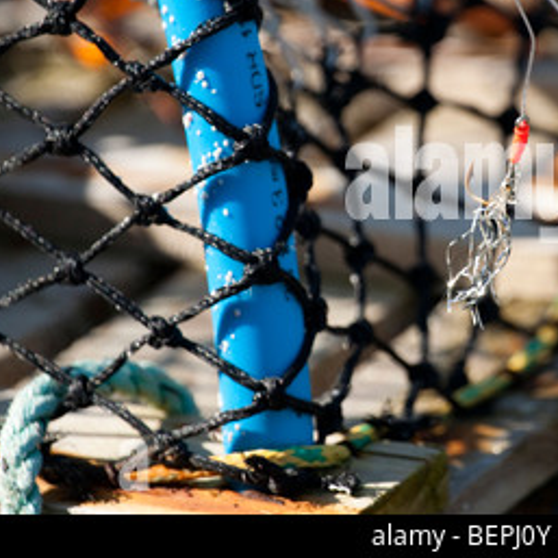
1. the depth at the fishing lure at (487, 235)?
60.2 cm
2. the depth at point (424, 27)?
83.3 cm
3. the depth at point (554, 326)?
79.7 cm
